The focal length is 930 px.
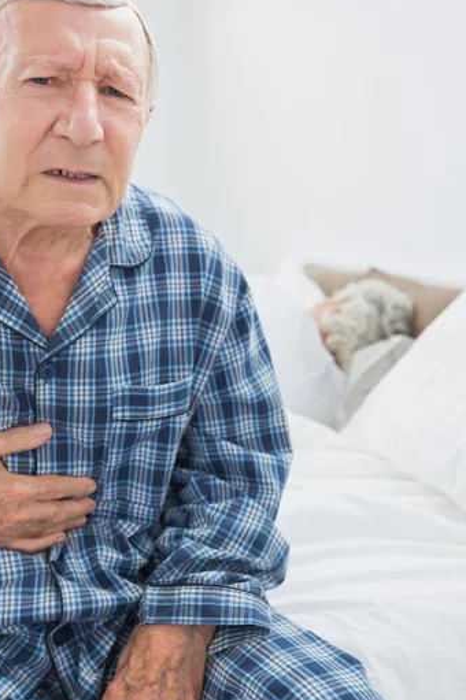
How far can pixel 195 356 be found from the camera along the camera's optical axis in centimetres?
121

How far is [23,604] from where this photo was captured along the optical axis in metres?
1.06

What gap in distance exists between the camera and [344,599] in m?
1.29

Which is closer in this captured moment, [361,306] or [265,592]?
[265,592]

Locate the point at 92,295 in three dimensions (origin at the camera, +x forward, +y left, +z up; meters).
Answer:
(1.14, 0.17, 0.07)

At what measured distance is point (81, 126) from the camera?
104 centimetres

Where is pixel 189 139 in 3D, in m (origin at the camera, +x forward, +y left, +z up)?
(3.37, 0.16, 0.76)

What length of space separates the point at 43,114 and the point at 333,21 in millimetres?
1734

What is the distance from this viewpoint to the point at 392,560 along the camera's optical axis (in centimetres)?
142

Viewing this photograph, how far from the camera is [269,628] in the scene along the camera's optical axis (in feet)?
3.57

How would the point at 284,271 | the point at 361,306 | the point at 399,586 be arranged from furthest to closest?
1. the point at 284,271
2. the point at 361,306
3. the point at 399,586

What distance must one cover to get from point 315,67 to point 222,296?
166 centimetres

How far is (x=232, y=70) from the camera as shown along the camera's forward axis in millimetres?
3096

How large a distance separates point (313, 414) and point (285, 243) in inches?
35.8

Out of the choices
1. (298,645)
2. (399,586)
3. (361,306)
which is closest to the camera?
(298,645)

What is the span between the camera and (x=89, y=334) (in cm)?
114

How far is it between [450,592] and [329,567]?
18 centimetres

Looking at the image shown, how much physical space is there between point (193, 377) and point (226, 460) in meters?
0.12

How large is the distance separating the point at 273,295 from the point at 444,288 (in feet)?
1.33

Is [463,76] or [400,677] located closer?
[400,677]

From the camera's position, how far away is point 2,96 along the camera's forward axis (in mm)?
1056

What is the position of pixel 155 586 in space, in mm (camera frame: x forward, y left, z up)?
(1117, 93, -285)
